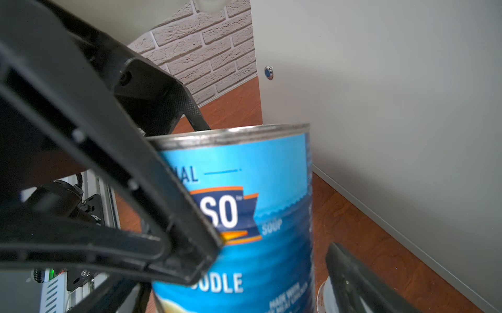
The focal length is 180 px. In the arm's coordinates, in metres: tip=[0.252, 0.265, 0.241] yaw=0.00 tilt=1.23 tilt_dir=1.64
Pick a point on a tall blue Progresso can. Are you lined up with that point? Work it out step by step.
Tall blue Progresso can: at (243, 170)
Spot straight below the gripper: (238, 253)
Error right in the picture ≈ 0.012 m
Error up in the picture ≈ 0.004 m
Picture right, in the arm's axes = (cos(yaw), sin(yaw)) = (cos(0.00), sin(0.00)) = (1.000, 0.000)
Picture up, in the arm's axes = (-sin(yaw), cos(yaw)) = (0.000, 1.000)
Move = error right × picture right + error up × picture up = 0.012 × (1.000, 0.000) + 0.004 × (0.000, 1.000) = (0.012, 0.004) m
New position = tip + move = (0.252, 0.265) + (0.012, 0.004) = (0.264, 0.269) m
Distance to move = √(0.012² + 0.004²) = 0.013 m
Lined up (within 0.02 m)? 0.013 < 0.02, so yes
